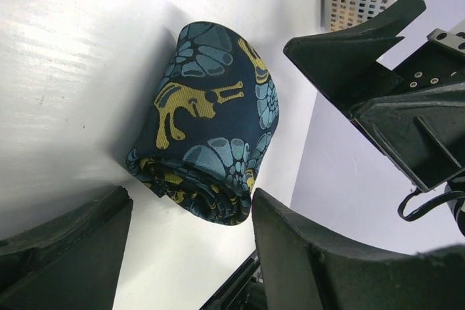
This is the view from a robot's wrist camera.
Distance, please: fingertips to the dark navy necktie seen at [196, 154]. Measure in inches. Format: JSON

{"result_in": 1.5}

